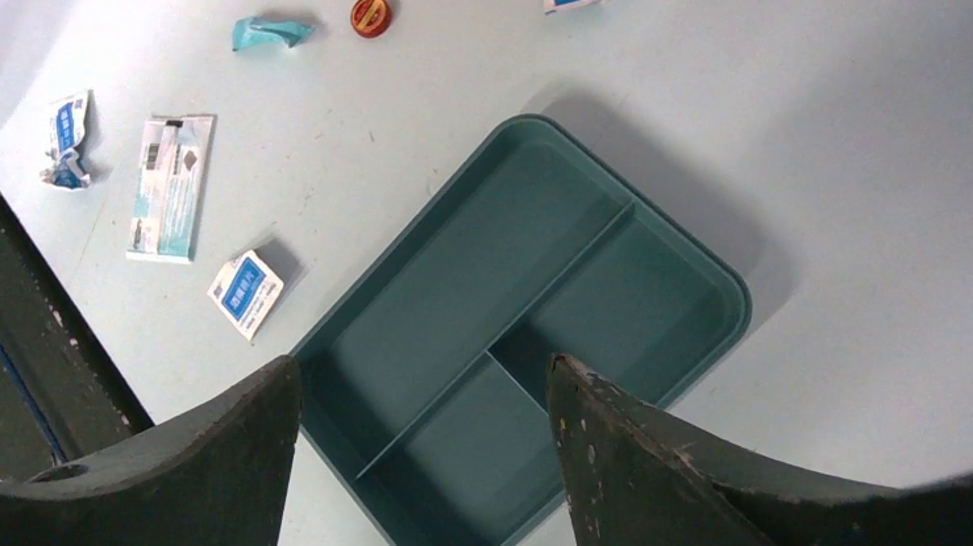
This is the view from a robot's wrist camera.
Only counting the approach direction, the dark teal tray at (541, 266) is forward of the fingertip plane by 129 millimetres.
To be level with the torn teal wrapper, the gripper must still advance 293 millimetres.
The TCP must translate sideways to align with the torn teal wrapper, by 113 millimetres left.
The lateral move that lines the hand up with the dark teal tray is 64 millimetres right.
